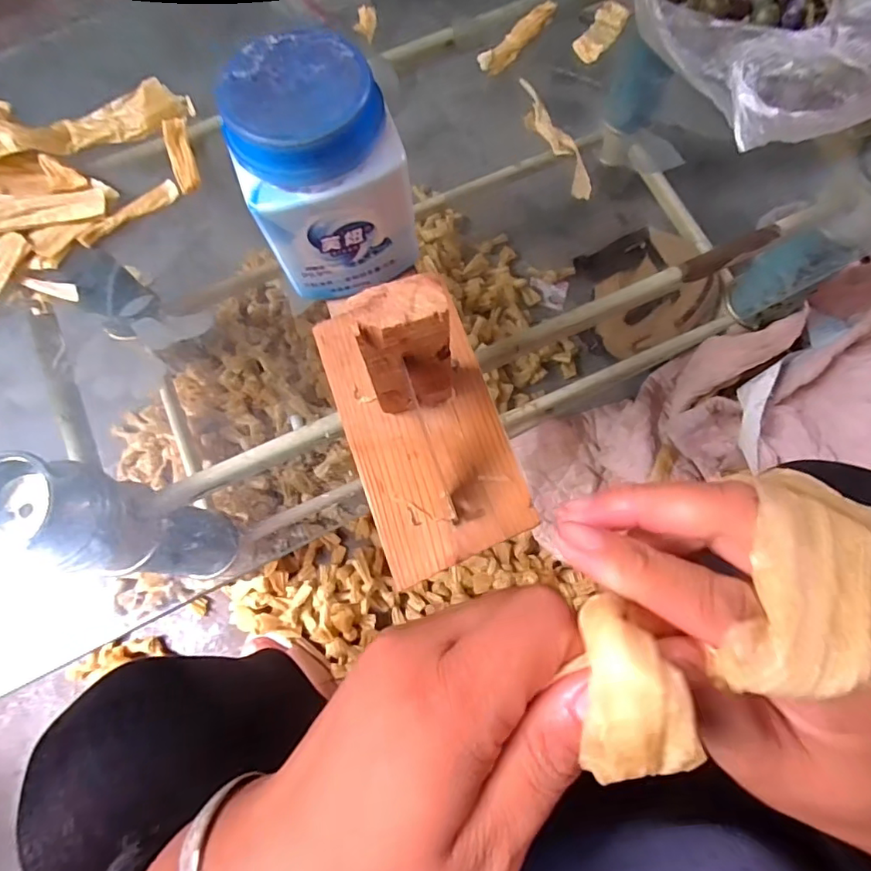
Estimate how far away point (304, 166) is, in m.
0.26
